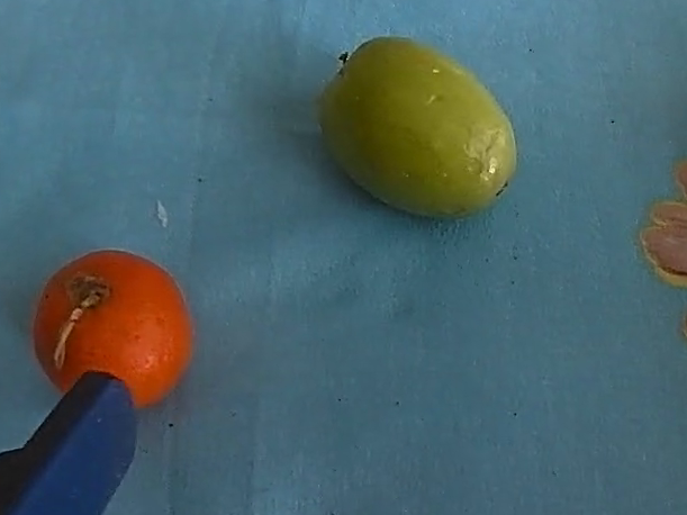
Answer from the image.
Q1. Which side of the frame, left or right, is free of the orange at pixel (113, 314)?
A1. right

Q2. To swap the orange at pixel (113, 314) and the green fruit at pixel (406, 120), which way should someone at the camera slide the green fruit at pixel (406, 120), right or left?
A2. left

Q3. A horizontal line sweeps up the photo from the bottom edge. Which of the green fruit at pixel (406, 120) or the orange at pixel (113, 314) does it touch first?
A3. the orange

